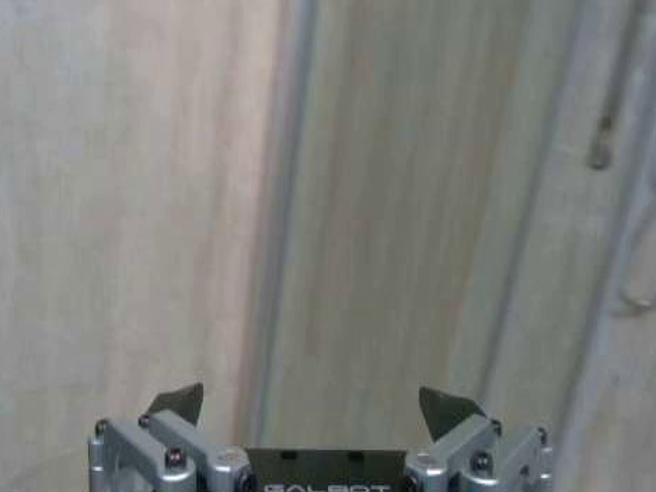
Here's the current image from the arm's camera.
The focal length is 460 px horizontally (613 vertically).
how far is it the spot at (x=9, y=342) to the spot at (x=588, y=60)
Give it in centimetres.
The segment joining the spot at (x=9, y=342) and the spot at (x=588, y=60) has a length of 130.7 centimetres.
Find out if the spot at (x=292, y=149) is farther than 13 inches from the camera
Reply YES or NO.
YES
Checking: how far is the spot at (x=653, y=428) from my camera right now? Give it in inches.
The camera sees the spot at (x=653, y=428) at a depth of 45.7 inches.
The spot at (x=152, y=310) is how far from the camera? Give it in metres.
In this image, the depth of the spot at (x=152, y=310) is roughly 0.694 metres.
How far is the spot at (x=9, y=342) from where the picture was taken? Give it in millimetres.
The camera is separated from the spot at (x=9, y=342) by 561 millimetres.
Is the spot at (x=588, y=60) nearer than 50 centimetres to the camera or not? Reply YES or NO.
NO
